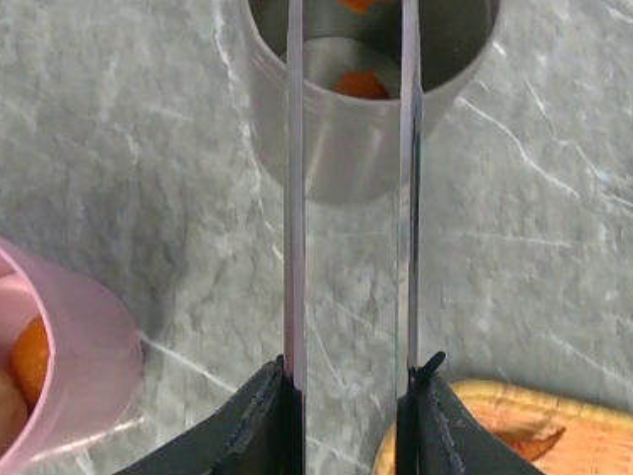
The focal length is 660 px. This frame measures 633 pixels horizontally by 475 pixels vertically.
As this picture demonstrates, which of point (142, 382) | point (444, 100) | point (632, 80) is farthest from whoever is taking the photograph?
point (632, 80)

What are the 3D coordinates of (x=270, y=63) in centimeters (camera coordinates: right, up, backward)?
(-1.7, 6.6, -26.2)

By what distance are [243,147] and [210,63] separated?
0.183 feet

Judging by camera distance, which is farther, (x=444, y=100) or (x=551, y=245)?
(x=551, y=245)

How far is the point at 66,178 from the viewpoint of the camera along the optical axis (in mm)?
399

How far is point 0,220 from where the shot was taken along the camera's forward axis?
392 millimetres

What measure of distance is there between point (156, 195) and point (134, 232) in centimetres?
2.5

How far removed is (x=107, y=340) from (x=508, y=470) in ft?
0.826

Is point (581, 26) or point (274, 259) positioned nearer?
point (274, 259)

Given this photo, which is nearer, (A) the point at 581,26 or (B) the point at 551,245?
(B) the point at 551,245

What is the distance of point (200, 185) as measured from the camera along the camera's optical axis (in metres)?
0.403

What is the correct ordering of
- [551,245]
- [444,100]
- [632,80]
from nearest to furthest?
[444,100] → [551,245] → [632,80]

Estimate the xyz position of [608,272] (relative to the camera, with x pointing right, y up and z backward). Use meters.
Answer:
(0.189, -0.022, -0.411)

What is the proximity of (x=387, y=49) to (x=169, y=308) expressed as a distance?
0.668 feet

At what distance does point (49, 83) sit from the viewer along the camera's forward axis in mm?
409

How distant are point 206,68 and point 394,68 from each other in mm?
114

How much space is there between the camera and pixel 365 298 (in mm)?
397

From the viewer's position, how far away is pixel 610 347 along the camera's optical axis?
0.401 m

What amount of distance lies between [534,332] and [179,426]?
22.0 cm

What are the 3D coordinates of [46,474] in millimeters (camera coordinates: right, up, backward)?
(-148, -130, -366)

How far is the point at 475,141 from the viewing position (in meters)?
0.421

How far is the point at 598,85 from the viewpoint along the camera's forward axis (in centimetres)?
43.5

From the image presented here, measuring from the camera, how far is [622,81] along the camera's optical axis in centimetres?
43.7
